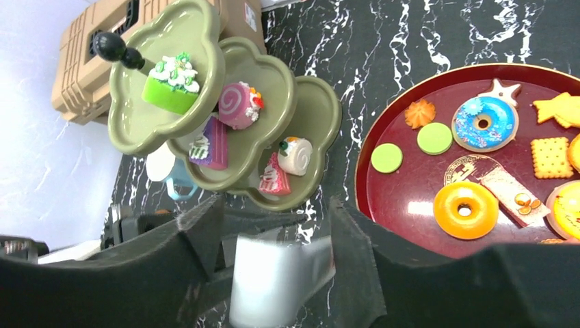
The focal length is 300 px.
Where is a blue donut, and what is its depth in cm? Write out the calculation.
Location: (486, 119)
Edges: (477, 151), (492, 97)
Size in the image = √((492 − 477)² + (151 − 97)²) = 56 px
Physical size ≈ 6.7 cm
Distance = focal length × physical size / size in the image = 300 × 6.7 / 56 = 35.9 cm
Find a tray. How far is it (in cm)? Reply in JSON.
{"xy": [395, 195], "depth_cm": 41.9}
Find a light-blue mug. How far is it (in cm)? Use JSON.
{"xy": [163, 165], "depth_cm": 54.3}
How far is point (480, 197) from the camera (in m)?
0.34
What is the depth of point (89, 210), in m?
0.80
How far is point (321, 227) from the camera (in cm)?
47.0
